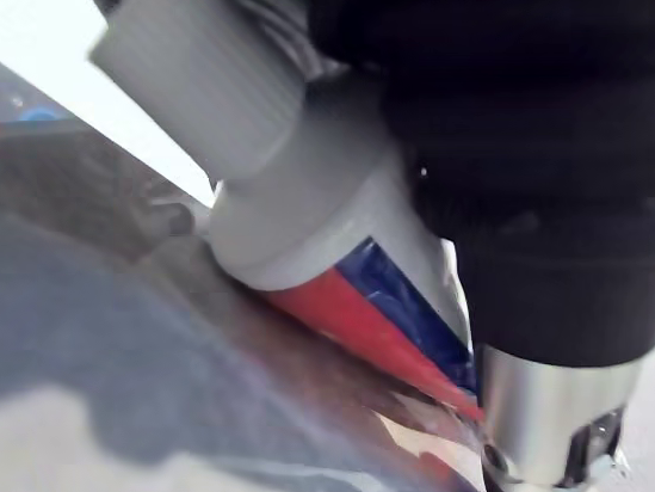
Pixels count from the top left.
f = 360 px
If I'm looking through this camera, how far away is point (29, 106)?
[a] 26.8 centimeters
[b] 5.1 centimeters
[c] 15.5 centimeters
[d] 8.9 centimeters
[d] 8.9 centimeters
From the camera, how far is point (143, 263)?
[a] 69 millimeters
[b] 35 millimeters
[a] 69 millimeters
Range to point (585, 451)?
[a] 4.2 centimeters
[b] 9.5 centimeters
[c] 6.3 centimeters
[c] 6.3 centimeters
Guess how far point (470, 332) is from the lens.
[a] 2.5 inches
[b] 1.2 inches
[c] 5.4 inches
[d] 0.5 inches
[a] 2.5 inches
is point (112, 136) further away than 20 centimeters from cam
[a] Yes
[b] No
[b] No
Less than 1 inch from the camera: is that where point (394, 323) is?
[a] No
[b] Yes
[a] No
